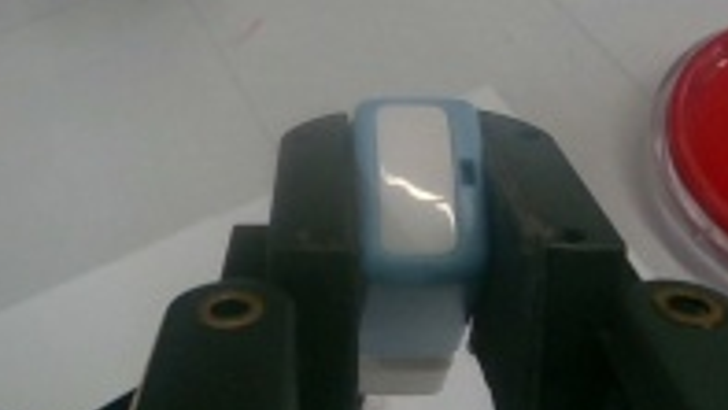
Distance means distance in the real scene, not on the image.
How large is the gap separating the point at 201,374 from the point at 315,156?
0.036 meters

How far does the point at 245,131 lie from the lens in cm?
21.1

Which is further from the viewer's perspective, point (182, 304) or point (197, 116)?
point (197, 116)

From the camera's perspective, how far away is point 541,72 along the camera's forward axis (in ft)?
0.705

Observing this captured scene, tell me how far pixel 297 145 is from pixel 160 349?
3.6cm

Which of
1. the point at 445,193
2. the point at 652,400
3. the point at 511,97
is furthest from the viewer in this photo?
the point at 511,97

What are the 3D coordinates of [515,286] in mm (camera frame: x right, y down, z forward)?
(15, 8, 79)

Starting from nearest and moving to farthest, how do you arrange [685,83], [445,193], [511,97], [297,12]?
[445,193] → [685,83] → [511,97] → [297,12]

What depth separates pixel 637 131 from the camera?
0.665 feet

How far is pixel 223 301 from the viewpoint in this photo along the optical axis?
7.2 cm

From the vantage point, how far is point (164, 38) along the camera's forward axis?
9.08 inches

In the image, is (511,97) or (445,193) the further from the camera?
(511,97)

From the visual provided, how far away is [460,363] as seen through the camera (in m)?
0.173

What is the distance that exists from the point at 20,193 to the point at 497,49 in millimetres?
132

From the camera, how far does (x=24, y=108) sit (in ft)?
0.720

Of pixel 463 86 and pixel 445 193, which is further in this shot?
pixel 463 86

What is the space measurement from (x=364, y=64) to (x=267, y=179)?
4.4 centimetres

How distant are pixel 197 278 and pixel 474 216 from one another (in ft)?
0.369

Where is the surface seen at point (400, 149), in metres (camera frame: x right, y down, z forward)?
(0.004, -0.006, 0.092)

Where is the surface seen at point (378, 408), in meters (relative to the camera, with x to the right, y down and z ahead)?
(0.003, 0.041, 0.170)

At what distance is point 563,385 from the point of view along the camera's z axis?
7.9cm

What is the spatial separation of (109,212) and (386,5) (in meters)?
0.098

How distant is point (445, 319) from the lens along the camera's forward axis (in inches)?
3.70
